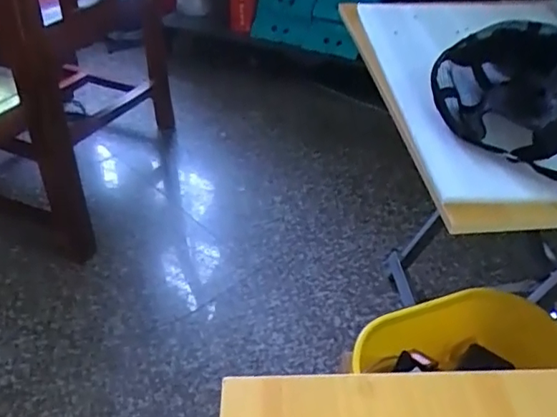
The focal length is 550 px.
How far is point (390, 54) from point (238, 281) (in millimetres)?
593

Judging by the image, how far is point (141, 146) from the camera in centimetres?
147.7

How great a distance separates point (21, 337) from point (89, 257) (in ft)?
0.711

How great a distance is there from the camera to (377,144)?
145.9 cm

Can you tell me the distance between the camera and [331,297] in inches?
43.07

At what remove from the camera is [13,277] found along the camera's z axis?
44.65 inches

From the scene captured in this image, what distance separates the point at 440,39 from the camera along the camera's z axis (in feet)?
2.419

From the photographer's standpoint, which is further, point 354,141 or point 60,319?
point 354,141

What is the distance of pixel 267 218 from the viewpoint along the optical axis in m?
1.279

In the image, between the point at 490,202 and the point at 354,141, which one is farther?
the point at 354,141

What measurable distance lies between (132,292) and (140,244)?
141 millimetres

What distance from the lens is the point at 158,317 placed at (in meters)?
1.067

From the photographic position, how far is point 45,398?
3.008ft

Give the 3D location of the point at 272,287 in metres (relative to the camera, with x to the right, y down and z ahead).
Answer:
(-0.012, 0.161, 1.114)

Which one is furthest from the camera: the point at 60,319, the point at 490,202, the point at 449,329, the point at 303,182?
the point at 303,182

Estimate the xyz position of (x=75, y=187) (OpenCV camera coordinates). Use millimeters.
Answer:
(-431, -46, 1169)

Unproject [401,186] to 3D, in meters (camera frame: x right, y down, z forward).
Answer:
(0.303, -0.055, 1.341)

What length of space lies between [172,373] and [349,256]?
44.2 cm

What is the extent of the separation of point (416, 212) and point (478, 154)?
2.379ft

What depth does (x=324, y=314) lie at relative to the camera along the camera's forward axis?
1.057 meters

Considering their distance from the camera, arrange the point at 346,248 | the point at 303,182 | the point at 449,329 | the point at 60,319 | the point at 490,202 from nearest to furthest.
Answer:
the point at 490,202, the point at 449,329, the point at 60,319, the point at 346,248, the point at 303,182

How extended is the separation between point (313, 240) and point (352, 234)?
0.320 ft

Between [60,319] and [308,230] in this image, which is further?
[308,230]
